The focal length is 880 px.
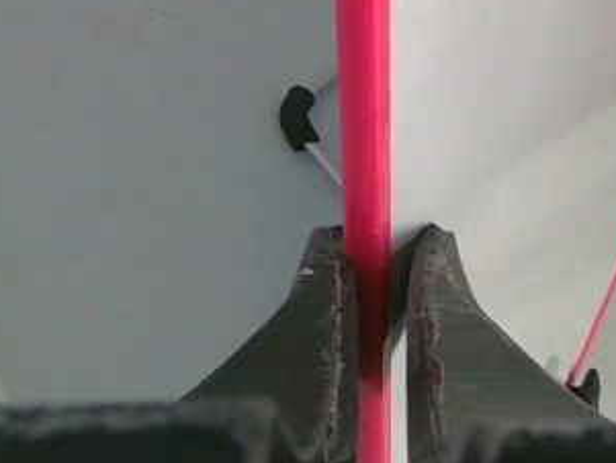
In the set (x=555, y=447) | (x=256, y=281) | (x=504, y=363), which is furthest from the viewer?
(x=256, y=281)

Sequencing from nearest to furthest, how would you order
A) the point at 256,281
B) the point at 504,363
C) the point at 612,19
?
the point at 504,363, the point at 612,19, the point at 256,281

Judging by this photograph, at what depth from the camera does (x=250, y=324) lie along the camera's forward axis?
28.9cm

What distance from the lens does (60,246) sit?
26.1cm

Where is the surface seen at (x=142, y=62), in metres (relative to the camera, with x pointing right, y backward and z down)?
(-0.056, -0.304, -0.058)

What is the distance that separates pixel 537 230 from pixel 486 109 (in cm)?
6.8

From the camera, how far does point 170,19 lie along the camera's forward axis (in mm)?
320

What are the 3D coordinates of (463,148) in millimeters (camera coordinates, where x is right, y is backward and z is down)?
(26, -144, -14)

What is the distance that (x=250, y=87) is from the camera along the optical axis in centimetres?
33.0

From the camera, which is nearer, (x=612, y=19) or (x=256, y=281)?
(x=612, y=19)

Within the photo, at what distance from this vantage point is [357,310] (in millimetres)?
107

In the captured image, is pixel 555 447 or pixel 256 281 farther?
pixel 256 281

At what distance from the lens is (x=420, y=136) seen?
0.127 metres

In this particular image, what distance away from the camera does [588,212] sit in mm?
262

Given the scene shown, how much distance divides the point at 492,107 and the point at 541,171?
5.1 cm

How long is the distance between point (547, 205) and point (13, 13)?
0.584 ft

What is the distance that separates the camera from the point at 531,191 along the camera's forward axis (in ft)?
0.634

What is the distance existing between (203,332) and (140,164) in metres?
0.057

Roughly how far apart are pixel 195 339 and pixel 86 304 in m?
0.035

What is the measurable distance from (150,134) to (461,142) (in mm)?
171

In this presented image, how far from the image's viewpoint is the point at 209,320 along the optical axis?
0.920 feet

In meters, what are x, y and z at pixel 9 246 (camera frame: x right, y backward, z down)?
(-0.081, -0.252, 0.003)

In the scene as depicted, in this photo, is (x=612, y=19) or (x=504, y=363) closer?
(x=504, y=363)
